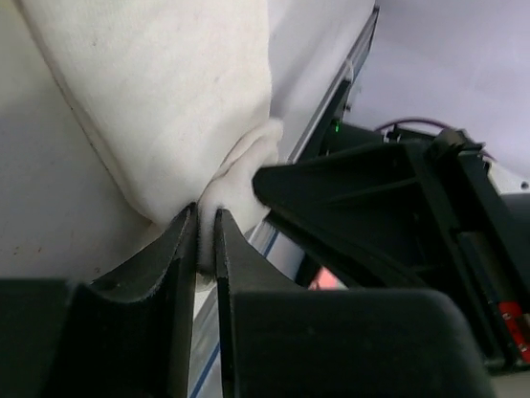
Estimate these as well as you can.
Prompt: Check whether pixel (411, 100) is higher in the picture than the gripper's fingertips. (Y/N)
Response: Y

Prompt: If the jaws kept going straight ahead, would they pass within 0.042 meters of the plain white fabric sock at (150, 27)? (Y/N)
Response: N

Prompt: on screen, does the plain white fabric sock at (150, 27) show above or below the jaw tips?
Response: above

